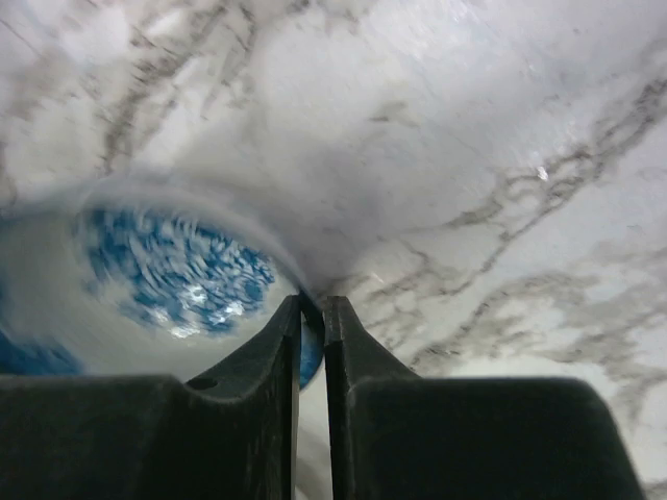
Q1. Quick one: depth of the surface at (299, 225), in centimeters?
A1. Approximately 17.6 centimeters

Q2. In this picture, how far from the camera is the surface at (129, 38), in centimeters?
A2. Approximately 16.0 centimeters

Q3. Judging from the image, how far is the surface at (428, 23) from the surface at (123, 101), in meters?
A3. Approximately 0.126 meters

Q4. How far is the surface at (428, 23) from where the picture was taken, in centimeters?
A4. Approximately 13.8 centimeters

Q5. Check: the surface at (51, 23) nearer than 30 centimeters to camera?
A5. Yes

